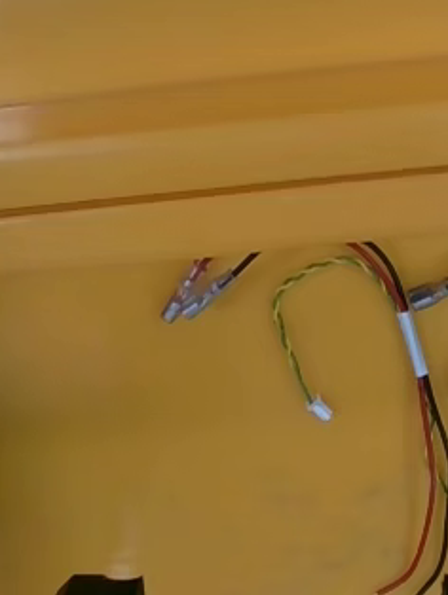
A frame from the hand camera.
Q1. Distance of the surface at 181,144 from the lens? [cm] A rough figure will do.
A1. 17

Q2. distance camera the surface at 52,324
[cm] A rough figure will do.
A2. 26

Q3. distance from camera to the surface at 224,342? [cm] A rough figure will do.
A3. 26

